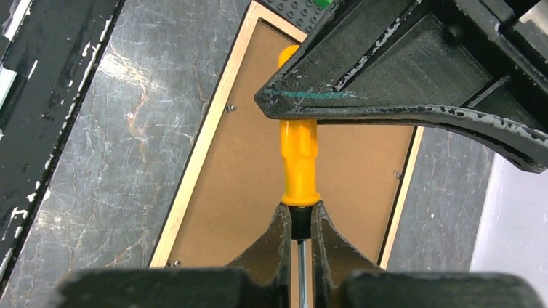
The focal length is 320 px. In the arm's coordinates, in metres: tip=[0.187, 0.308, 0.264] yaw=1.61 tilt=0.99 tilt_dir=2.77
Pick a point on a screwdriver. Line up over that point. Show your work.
Screwdriver: pixel (298, 130)
Where the gripper would land: (195, 187)
Error right in the picture ≈ -0.007 m, ignoring height (the point only appears right of the landing spot because of the viewpoint)
Error up in the picture ≈ 0.036 m
Picture right, in the arm's axes = (cos(yaw), sin(yaw)) = (cos(1.61), sin(1.61)) = (-0.039, 0.999)
Picture up, in the arm's axes = (-sin(yaw), cos(yaw)) = (-0.999, -0.039)
Move = error right * picture right + error up * picture up = -0.007 * (-0.039, 0.999) + 0.036 * (-0.999, -0.039) = (-0.036, -0.008) m
Goal = tip + move = (0.187, 0.308) + (-0.036, -0.008) = (0.151, 0.300) m
Length of the move = sqrt((-0.036)^2 + (-0.008)^2) = 0.037 m
Already lined up (within 0.02 m)? 0.037 >= 0.02, so no
